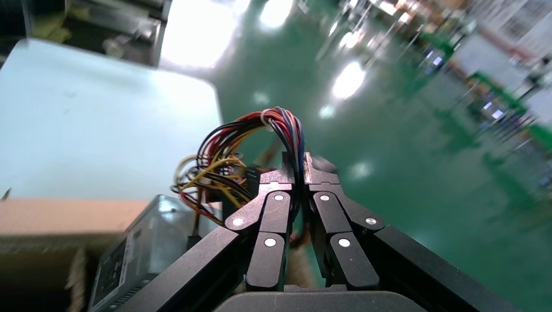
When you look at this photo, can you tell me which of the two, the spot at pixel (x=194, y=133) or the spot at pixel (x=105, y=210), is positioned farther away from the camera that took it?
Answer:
The spot at pixel (x=194, y=133) is farther.
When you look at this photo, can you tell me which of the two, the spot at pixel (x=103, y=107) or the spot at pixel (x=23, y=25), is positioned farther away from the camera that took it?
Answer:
The spot at pixel (x=23, y=25) is farther.
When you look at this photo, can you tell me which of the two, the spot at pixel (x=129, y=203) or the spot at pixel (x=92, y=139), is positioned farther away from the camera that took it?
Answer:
The spot at pixel (x=92, y=139) is farther.
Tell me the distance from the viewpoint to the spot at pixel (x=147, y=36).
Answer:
155.9 centimeters or so.
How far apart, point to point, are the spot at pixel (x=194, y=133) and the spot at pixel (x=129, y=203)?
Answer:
Roughly 46.7 centimeters in a straight line.
